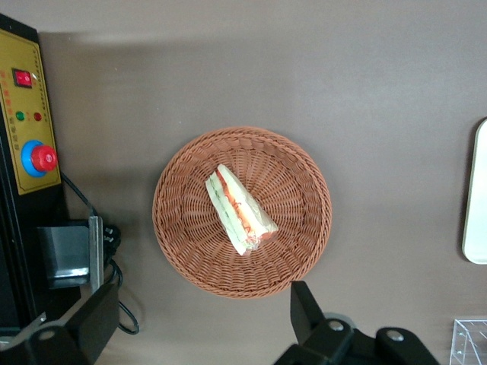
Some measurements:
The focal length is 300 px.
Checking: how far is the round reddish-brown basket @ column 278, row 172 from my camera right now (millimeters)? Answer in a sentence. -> Measured from the camera, the round reddish-brown basket @ column 278, row 172 is 511 mm away.
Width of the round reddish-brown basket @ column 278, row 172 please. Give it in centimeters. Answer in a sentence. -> Width-wise, the round reddish-brown basket @ column 278, row 172 comes in at 29.3 cm.
